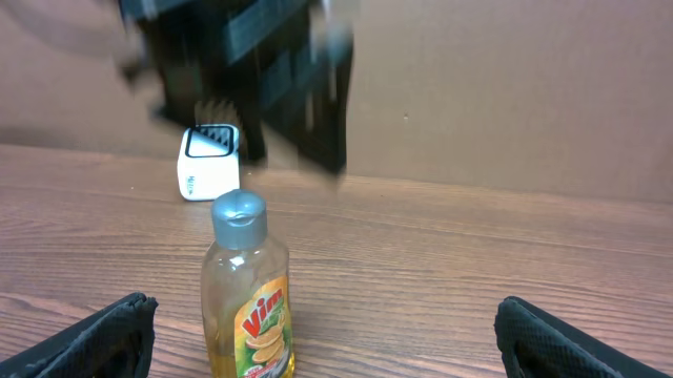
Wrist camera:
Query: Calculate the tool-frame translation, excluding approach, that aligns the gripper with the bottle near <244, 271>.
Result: 52 mm left / 55 mm down
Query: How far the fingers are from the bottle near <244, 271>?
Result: 115 mm
